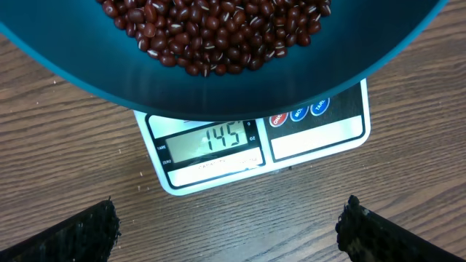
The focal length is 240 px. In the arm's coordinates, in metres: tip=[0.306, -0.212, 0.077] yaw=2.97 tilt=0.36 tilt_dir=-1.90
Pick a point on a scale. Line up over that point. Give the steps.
Scale: at (254, 145)
Going straight down, the gripper lands at: (226, 170)
Error right in the image ≈ 0.018 m
Error up in the image ≈ 0.017 m
Image right, in the arm's axes = (cos(yaw), sin(yaw)) = (cos(2.97), sin(2.97)) = (-0.985, 0.171)
Image up, in the arm's axes = (-sin(yaw), cos(yaw)) = (-0.171, -0.985)
Move = error right × image right + error up × image up = 0.018 × (-0.985, 0.171) + 0.017 × (-0.171, -0.985) = (-0.021, -0.014) m
Goal = tip + move = (0.306, -0.212) + (-0.021, -0.014) = (0.285, -0.226) m
Distance to move = √((-0.021)² + (-0.014)²) = 0.025 m
Lined up to begin with (within 0.02 m)? 0.025 ≥ 0.02, so no
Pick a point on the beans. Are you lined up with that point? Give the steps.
Beans: at (218, 29)
Going straight down, the gripper lands at: (226, 170)
Error right in the image ≈ -0.006 m
Error up in the image ≈ 0.082 m
Image right, in the arm's axes = (cos(yaw), sin(yaw)) = (cos(2.97), sin(2.97)) = (-0.985, 0.171)
Image up, in the arm's axes = (-sin(yaw), cos(yaw)) = (-0.171, -0.985)
Move = error right × image right + error up × image up = -0.006 × (-0.985, 0.171) + 0.082 × (-0.171, -0.985) = (-0.008, -0.082) m
Goal = tip + move = (0.306, -0.212) + (-0.008, -0.082) = (0.298, -0.294) m
Distance to move = √((-0.008)² + (-0.082)²) = 0.082 m
Lined up (within 0.02 m)? 0.082 ≥ 0.02, so no
